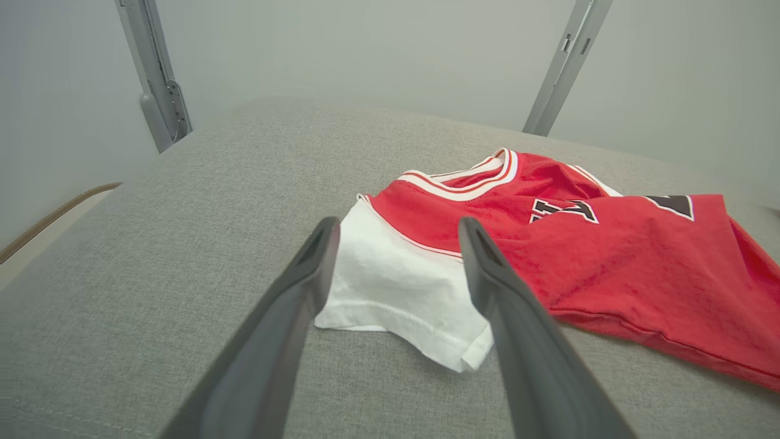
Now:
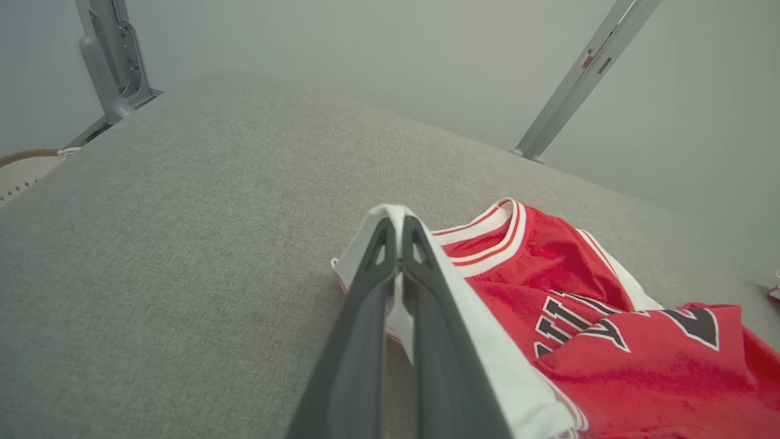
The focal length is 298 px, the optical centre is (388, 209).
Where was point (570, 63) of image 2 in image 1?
[552, 50]
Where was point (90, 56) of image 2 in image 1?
[148, 109]
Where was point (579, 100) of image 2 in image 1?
[569, 82]
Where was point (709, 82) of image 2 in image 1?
[689, 43]
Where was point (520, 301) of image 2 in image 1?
[512, 206]
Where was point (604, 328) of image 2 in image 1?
[578, 206]
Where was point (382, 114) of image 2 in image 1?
[389, 110]
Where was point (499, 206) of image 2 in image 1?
[496, 157]
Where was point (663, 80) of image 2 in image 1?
[644, 50]
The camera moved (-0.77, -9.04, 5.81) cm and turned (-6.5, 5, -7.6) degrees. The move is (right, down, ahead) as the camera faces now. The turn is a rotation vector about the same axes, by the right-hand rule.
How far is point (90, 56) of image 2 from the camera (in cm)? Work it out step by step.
Match in image 1: (148, 109)
Lens distortion: too large to triangulate
Estimated depth ≈ 54.6 cm
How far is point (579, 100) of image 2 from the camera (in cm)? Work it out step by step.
Match in image 1: (569, 82)
Lens distortion: small
With the camera's turn undone = (569, 82) rotated by (6.5, -5, 7.6) degrees = (560, 72)
Disparity in y = 72 - 100 = -28 px
Pixels from centre = 72 - 209 = -137 px
Depth = (focal length × move down - pixels from centre × move ahead) / disparity = (298 × (-9.04) - (-137) × 5.81) / (-28) = (-2693.92 - (-795.97)) / (-28) = -1897.95 / (-28) = 67.8 cm
